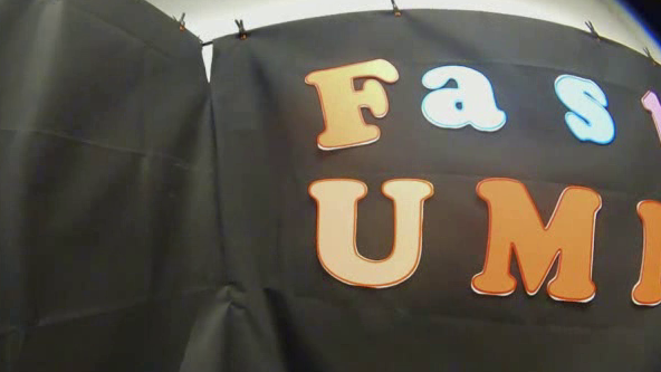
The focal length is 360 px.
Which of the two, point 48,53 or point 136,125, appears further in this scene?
point 136,125

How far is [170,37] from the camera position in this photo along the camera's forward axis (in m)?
0.96

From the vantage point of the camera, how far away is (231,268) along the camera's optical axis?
0.97m

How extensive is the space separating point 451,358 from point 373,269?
1.060 ft

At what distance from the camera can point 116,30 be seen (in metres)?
0.73

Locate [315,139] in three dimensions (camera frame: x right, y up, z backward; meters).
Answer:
(-0.036, 0.149, -1.006)

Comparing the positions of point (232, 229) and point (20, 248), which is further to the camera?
point (232, 229)

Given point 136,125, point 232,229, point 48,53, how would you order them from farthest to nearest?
point 232,229 > point 136,125 > point 48,53

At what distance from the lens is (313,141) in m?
1.01

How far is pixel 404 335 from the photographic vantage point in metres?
0.81

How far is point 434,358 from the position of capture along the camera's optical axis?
77.1cm

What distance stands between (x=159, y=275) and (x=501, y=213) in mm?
822

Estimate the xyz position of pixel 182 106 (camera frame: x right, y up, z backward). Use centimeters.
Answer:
(-39.0, 26.9, -92.9)

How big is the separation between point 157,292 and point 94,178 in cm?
32.0

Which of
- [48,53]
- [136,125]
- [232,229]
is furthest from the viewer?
[232,229]

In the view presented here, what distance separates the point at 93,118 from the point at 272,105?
56.3 cm

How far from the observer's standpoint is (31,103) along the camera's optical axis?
46.4cm

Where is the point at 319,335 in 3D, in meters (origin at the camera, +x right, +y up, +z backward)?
(-0.010, -0.448, -0.887)

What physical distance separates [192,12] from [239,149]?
731mm

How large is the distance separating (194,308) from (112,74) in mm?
693

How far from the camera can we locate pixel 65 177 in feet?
1.68

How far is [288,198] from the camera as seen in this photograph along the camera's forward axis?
99.8 cm

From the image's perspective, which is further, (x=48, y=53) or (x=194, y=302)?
(x=194, y=302)
